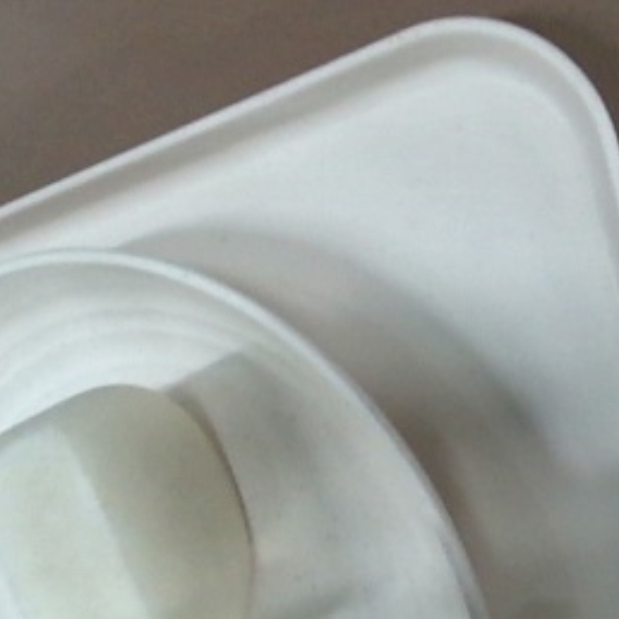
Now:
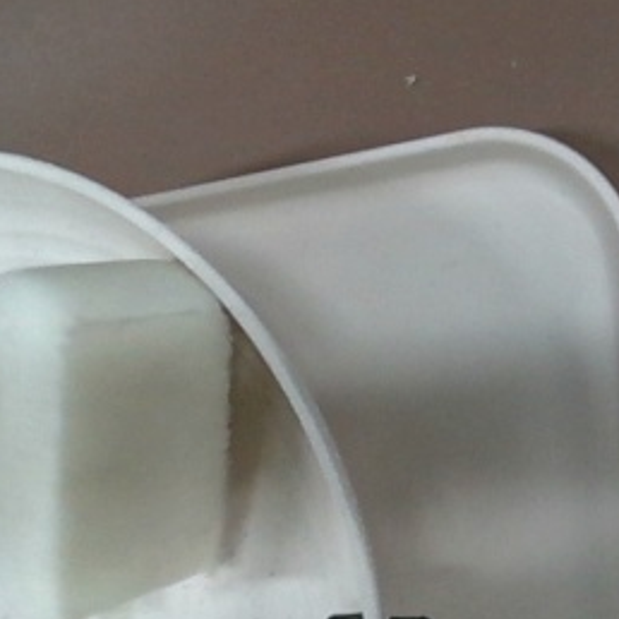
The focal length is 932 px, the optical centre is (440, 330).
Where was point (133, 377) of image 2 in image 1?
moved
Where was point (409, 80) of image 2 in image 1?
out of view
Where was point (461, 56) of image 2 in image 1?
out of view
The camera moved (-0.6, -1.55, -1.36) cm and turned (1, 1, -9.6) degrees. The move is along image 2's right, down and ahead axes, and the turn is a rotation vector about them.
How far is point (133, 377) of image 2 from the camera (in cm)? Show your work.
Same point in image 1: it moved, so can't triangulate
Depth ≈ 18.1 cm
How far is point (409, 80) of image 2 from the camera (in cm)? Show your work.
Same point in image 1: out of view, so can't triangulate
Depth ≈ 22.2 cm
